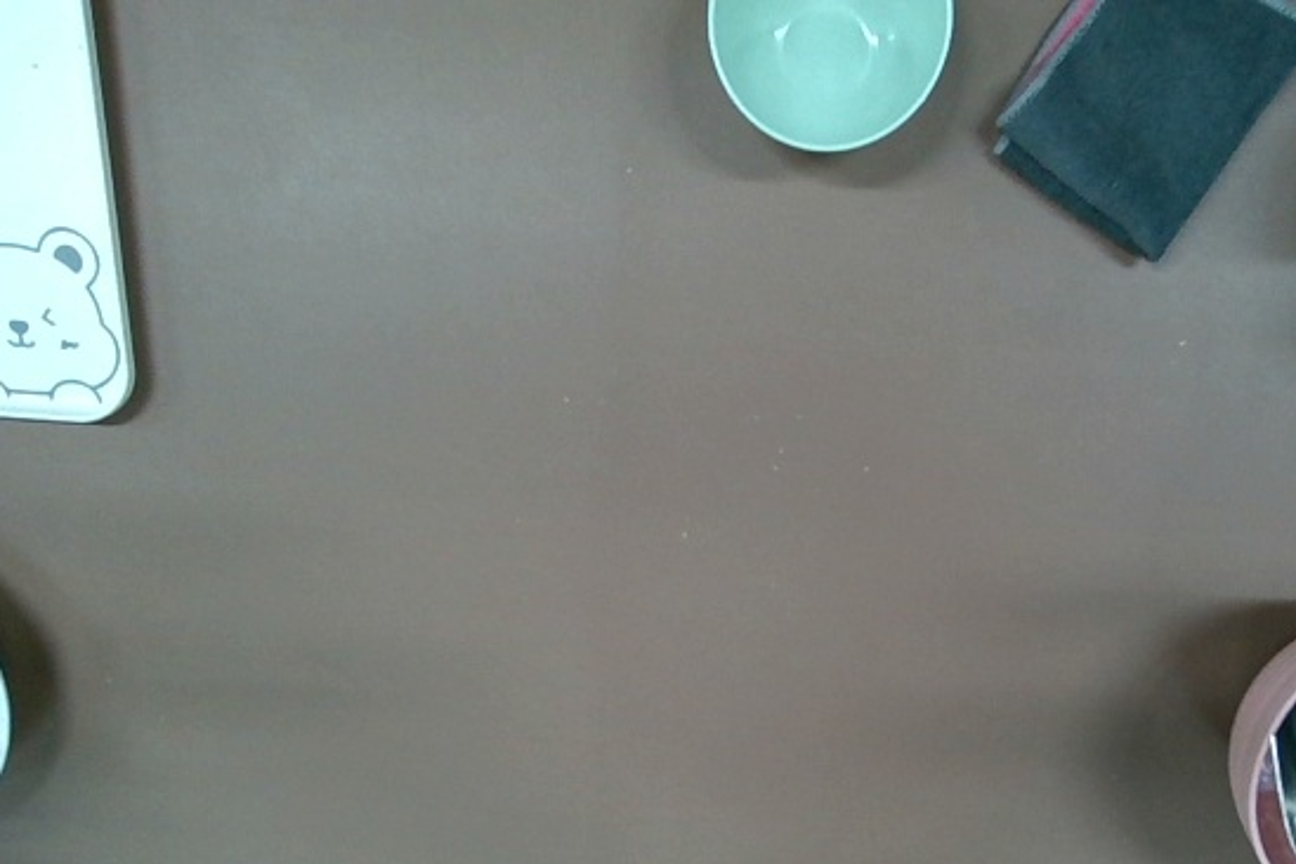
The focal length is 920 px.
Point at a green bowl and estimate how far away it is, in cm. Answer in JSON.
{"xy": [827, 72], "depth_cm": 49.0}
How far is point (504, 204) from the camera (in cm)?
52.5
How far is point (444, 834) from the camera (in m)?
0.625
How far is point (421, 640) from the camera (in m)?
0.591
